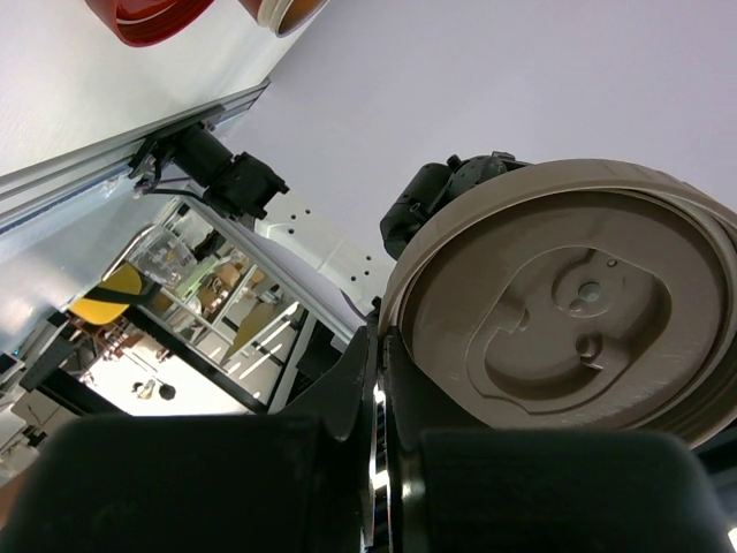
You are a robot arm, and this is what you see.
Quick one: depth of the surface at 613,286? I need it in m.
0.148

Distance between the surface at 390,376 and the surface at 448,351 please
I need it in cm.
6.3

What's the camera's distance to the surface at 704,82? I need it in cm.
74.4

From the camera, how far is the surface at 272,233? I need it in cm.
58.9

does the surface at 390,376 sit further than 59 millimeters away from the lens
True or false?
true

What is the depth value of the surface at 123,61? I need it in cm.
31.2

